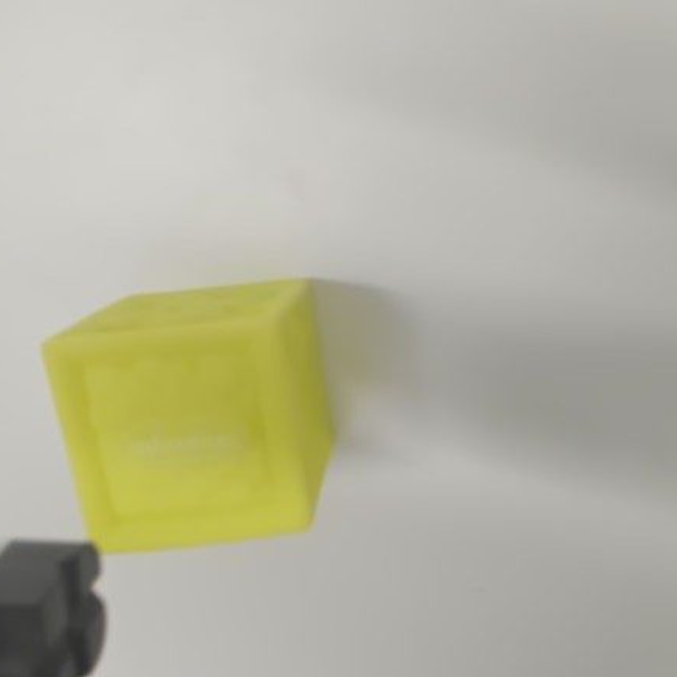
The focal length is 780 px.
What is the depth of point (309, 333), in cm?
21.6
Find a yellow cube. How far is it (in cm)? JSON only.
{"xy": [192, 398], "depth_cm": 18.4}
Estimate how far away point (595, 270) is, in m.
0.225
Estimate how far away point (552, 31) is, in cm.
20.9
